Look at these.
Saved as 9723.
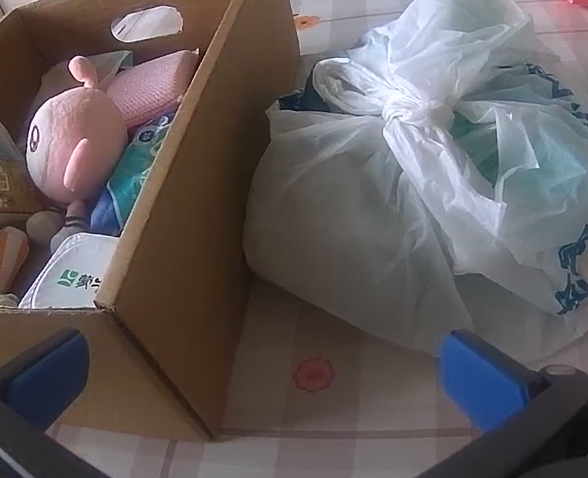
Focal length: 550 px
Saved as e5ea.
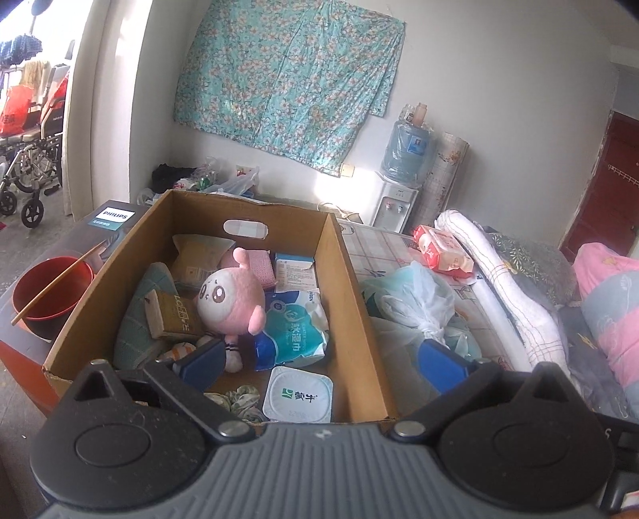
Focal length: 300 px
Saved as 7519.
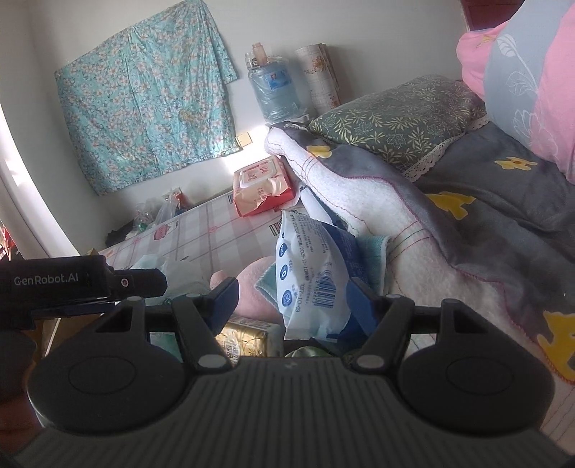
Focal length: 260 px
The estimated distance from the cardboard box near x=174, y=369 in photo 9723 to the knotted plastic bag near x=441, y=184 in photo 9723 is 0.14 m.
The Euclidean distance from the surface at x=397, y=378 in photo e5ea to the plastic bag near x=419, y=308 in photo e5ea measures 0.10 m.
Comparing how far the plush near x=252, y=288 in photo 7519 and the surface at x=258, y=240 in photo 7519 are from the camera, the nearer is the plush near x=252, y=288 in photo 7519.
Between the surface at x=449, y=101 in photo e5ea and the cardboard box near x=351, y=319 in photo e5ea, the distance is 2.10 m.
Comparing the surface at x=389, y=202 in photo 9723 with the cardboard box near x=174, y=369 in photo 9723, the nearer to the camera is the cardboard box near x=174, y=369 in photo 9723.
